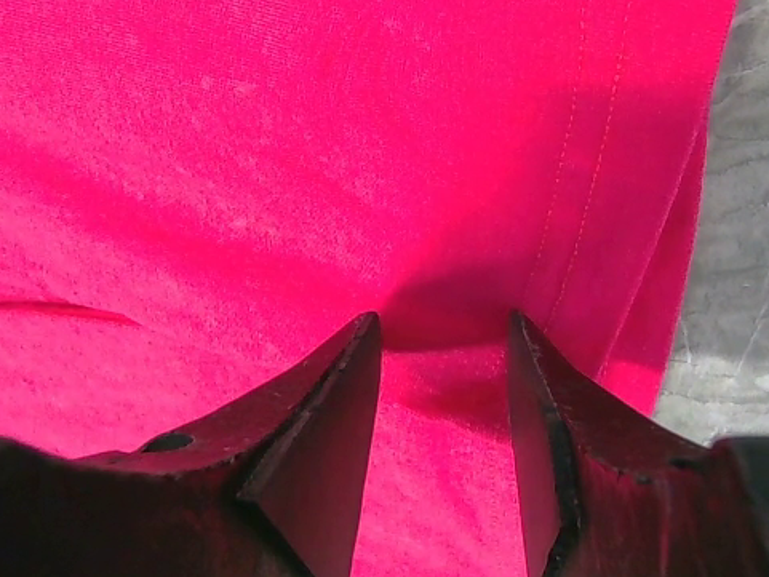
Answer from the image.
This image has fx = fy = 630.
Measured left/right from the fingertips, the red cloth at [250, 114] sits four centimetres to the left.
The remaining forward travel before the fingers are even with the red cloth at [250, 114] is two centimetres.
